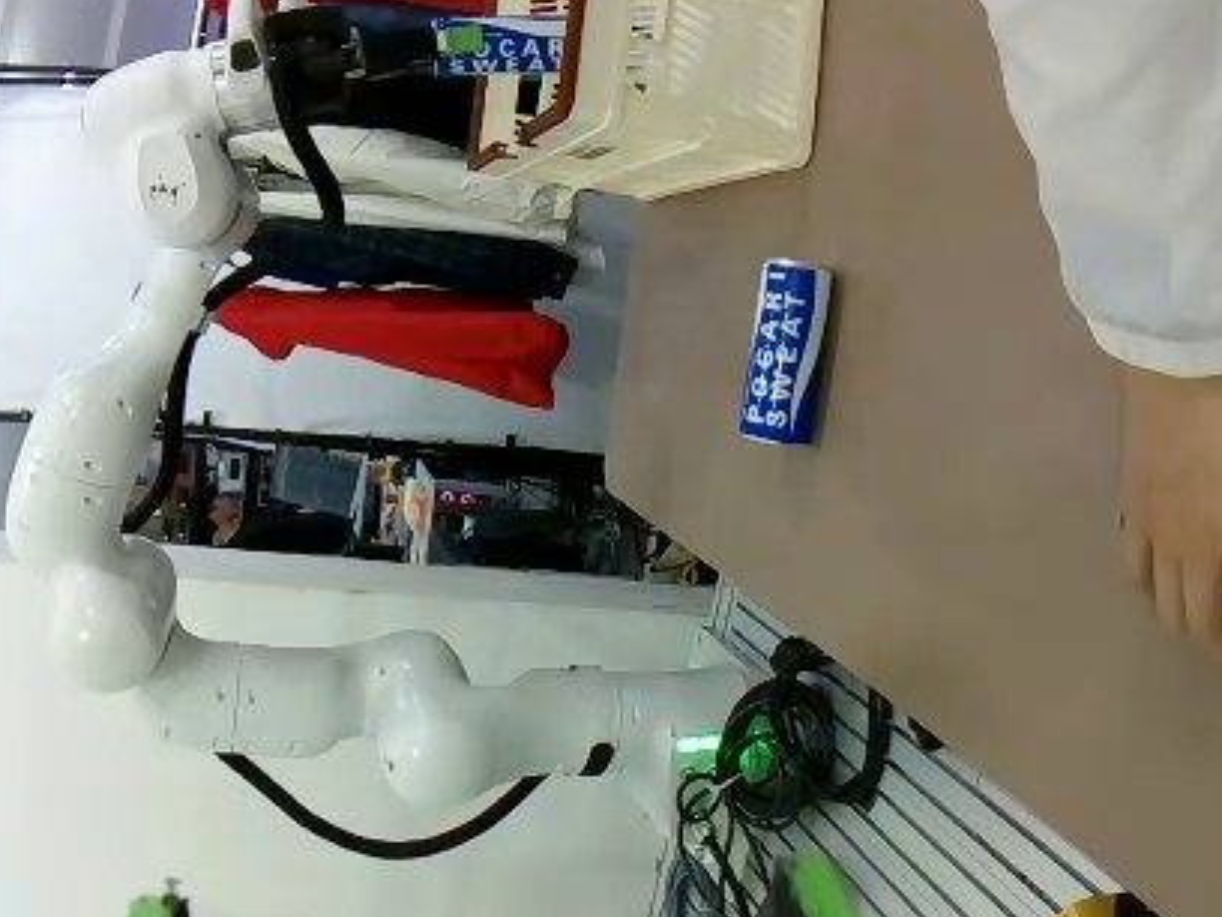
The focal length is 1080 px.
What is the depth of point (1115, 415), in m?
0.471
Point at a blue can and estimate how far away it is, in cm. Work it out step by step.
Location: (792, 307)
Edges: (774, 442), (799, 264)
Apparent size = sqrt((799 - 774)^2 + (442 - 264)^2) = 180 px
Physical size: about 13.0 cm
Depth = focal length * physical size / apparent size = 1080 * 13.0 / 180 = 78.0 cm
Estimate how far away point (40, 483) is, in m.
0.878
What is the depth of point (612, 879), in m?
2.129
